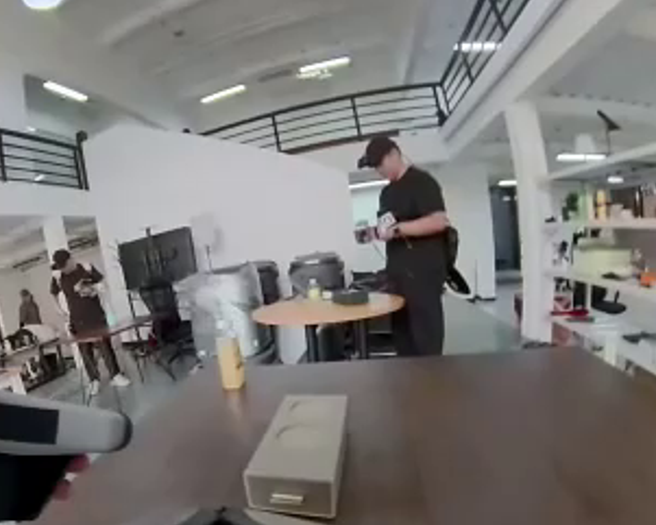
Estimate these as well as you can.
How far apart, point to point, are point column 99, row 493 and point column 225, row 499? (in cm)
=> 23.0 centimeters or so.
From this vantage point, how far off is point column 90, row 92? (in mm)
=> 4923 millimeters.
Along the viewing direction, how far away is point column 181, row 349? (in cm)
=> 360.9 centimeters from the camera.
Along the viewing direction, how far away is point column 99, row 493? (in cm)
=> Roughly 35.4 centimeters.
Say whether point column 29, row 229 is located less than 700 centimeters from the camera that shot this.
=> Yes
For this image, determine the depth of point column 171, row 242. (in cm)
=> Approximately 400.0 centimeters.
